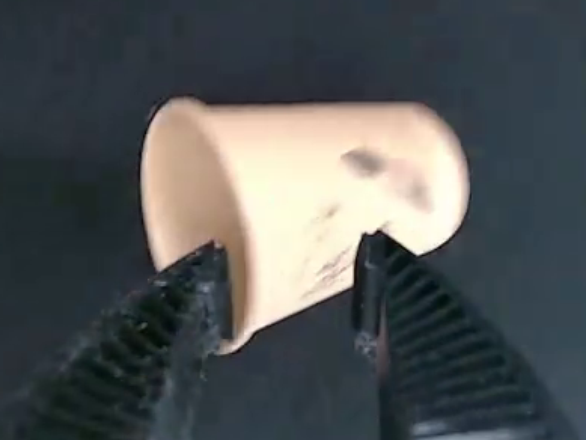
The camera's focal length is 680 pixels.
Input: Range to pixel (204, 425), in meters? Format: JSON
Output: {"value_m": 0.280}
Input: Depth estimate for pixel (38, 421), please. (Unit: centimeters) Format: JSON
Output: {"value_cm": 9.1}
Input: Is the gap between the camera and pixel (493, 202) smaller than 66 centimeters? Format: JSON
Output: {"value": true}
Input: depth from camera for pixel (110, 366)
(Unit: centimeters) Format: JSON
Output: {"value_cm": 10.1}
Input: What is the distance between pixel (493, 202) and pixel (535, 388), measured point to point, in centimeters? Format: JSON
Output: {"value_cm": 22.7}
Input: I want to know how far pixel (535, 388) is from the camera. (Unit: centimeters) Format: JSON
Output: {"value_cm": 9.8}
